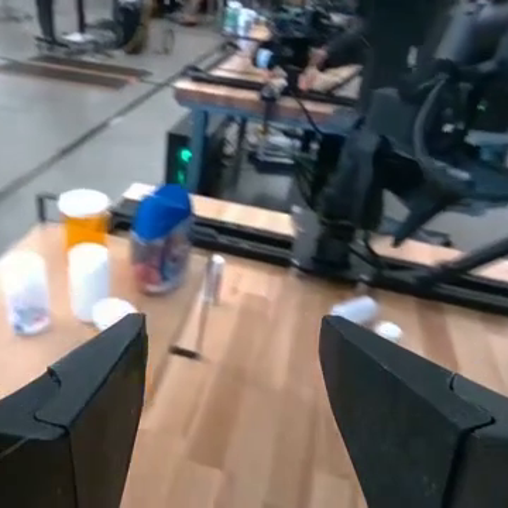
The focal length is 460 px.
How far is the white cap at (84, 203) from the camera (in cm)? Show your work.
Real span ≈ 4.7 cm
Edge pixels: (58, 203), (109, 203)
Span in pixels = 109 - 58 = 51 px
Distance from the camera = focal length · real span / span in pixels = 460 · 4.7 / 51 = 42.4 cm
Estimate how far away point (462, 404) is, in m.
0.065
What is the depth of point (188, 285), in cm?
44.6
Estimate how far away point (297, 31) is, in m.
1.545
